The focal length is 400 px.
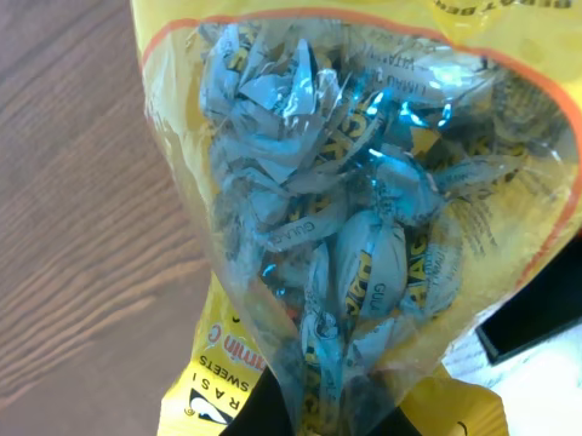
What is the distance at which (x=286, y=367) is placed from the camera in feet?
0.242

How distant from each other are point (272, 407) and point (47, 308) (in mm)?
372

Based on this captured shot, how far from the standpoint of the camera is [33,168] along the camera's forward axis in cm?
34.5

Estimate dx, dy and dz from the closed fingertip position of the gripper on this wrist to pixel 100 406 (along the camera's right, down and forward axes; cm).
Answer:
(-17.7, 13.6, 27.0)

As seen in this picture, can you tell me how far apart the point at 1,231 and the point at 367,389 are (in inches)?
15.80

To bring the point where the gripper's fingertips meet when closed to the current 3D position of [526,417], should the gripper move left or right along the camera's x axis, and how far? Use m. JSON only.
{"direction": "right", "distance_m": 0.161}

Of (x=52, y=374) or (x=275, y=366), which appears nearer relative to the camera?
(x=275, y=366)

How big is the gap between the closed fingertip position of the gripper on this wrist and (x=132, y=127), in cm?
27.4

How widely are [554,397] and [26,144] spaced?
45.3 centimetres

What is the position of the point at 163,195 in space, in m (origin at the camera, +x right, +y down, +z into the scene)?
(-0.099, -0.018, 0.315)

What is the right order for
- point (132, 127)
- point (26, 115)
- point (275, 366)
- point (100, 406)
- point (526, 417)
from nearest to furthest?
point (275, 366) < point (526, 417) < point (132, 127) < point (26, 115) < point (100, 406)

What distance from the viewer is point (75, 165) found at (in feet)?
1.094

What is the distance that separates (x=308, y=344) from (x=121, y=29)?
31.5 cm

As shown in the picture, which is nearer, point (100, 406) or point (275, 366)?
point (275, 366)

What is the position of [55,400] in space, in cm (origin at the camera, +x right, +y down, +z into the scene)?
(-21.7, 16.9, 37.7)

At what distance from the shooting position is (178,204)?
1.025 feet

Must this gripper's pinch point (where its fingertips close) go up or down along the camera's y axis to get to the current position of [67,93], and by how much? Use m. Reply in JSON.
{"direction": "up", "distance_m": 0.133}

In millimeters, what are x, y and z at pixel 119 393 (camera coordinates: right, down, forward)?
(-150, 155, 357)

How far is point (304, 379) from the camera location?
0.226ft

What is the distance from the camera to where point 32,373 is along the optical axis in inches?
14.96

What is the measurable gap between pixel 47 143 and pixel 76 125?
0.033m

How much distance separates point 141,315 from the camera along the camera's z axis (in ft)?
1.108

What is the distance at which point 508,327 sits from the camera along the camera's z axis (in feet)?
0.636

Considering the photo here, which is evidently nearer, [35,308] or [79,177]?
[79,177]

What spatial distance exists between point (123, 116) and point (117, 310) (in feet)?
0.527

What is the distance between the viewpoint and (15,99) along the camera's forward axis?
1.116ft

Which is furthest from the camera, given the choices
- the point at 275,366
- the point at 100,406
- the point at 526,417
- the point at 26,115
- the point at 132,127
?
the point at 100,406
